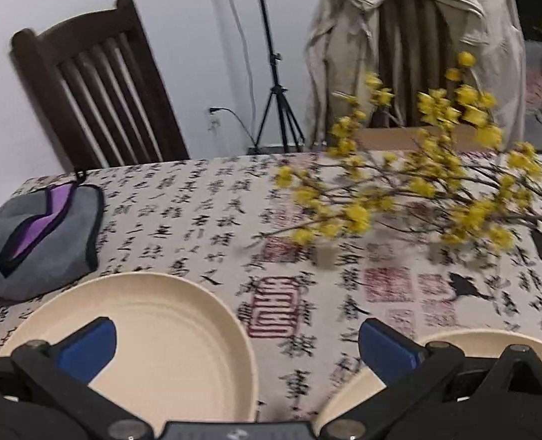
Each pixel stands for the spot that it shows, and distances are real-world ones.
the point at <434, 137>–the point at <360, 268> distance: 11.9 cm
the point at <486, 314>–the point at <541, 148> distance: 225.5 cm
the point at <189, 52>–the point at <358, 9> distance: 65.1 cm
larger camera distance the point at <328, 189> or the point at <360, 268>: The point at <328, 189>
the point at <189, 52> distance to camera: 121.0 cm
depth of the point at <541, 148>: 181.4 cm
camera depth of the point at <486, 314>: 23.0 cm
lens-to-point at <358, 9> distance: 80.6 cm
